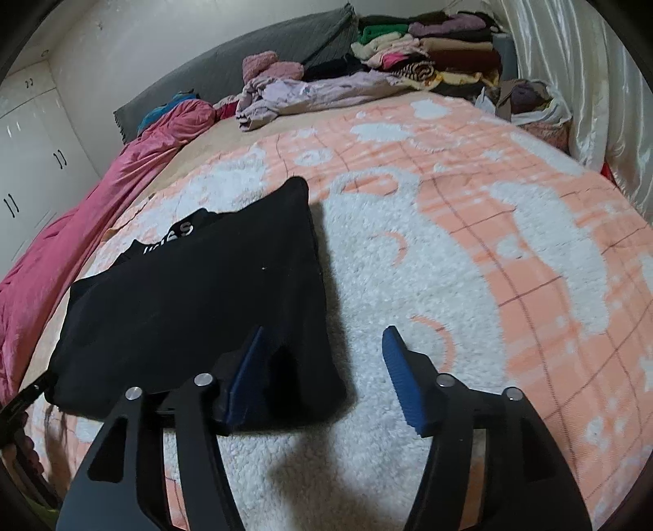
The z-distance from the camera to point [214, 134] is 95.7cm.
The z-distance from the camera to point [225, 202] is 33.5cm.
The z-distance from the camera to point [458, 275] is 14.7cm.
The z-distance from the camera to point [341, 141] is 38.1cm.
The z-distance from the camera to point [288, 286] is 16.8cm.
